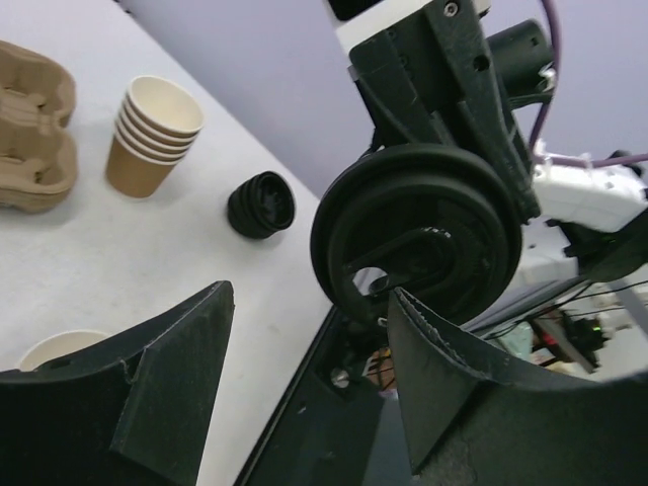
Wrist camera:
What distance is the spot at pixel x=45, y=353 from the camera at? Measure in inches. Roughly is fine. 11 inches
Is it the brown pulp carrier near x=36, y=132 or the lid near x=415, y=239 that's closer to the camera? the lid
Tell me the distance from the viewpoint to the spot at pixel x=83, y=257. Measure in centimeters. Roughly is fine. 44 centimeters
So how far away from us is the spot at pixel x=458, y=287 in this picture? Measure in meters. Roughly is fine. 0.16 meters
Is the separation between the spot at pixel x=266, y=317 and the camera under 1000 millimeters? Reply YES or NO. YES
